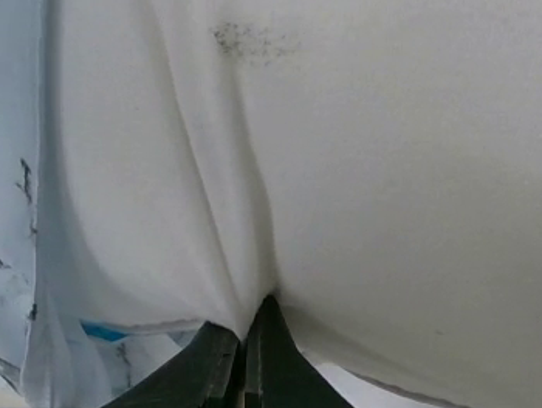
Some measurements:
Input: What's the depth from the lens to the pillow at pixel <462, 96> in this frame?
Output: Approx. 12.2 cm.
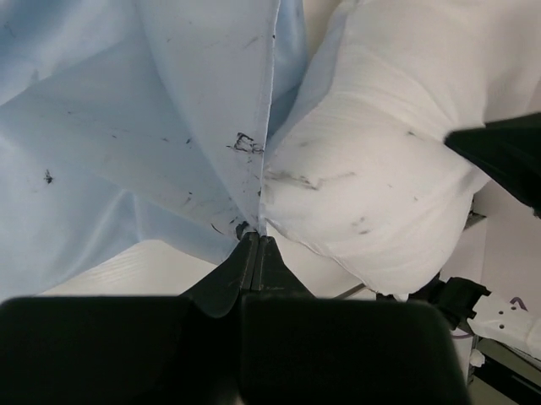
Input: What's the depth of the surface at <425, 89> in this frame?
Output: Approx. 26.6 cm.
